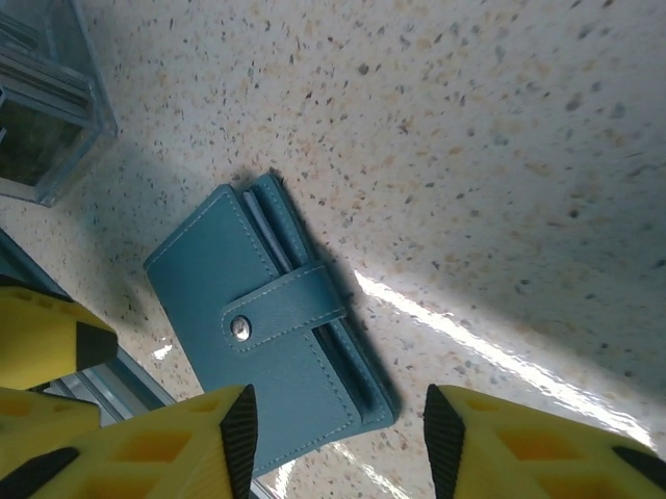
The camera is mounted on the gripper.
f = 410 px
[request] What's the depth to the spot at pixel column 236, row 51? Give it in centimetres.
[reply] I'd estimate 16.1 cm.
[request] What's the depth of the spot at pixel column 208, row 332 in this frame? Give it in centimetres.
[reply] It's roughly 16.9 cm from the lens.
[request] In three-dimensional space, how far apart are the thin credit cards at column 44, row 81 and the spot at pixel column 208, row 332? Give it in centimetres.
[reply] 15.1 cm or so.
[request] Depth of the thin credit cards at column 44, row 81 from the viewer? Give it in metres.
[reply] Its depth is about 0.198 m.
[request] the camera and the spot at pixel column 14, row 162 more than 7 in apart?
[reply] yes
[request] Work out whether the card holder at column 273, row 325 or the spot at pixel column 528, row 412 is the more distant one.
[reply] Looks like the card holder at column 273, row 325.
